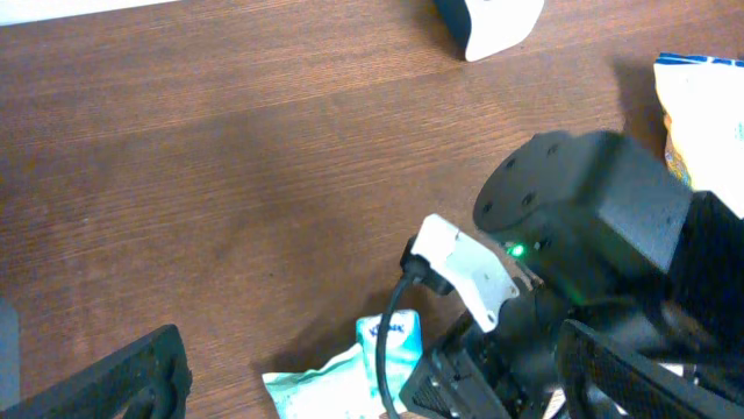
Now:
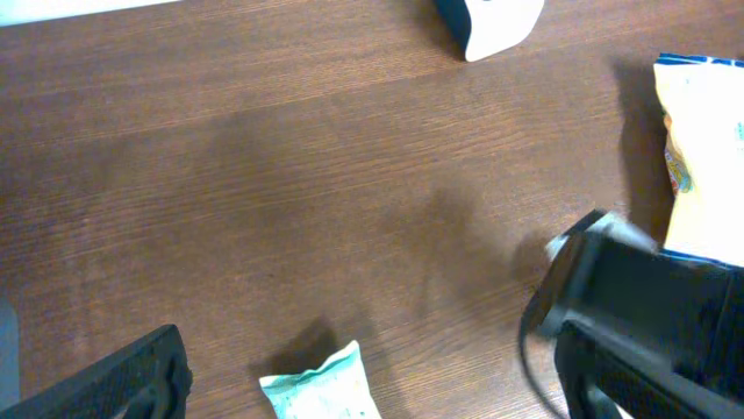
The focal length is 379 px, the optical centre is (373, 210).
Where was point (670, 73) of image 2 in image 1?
[670, 73]
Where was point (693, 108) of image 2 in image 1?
[693, 108]
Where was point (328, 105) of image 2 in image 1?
[328, 105]
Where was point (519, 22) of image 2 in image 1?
[519, 22]
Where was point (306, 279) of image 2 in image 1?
[306, 279]
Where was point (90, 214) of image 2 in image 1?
[90, 214]
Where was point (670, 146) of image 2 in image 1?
[670, 146]
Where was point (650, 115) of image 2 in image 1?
[650, 115]
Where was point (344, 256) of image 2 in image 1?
[344, 256]
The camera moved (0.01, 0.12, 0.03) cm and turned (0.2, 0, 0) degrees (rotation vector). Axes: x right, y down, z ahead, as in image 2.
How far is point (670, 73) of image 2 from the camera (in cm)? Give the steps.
Same point in image 1: (670, 73)
Lens distortion: small
Without the rotation = (670, 73) rotated by (-0.2, 0, 0) degrees = (670, 74)
Parallax in y = 74 - 73 = 1 px, too small to triangulate
Depth ≈ 40.7 cm
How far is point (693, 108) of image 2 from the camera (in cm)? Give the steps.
Same point in image 1: (693, 108)
Lens distortion: small
Without the rotation = (693, 108) rotated by (-0.2, 0, 0) degrees = (693, 109)
Parallax in y = 109 - 108 = 1 px, too small to triangulate
Depth ≈ 39.2 cm
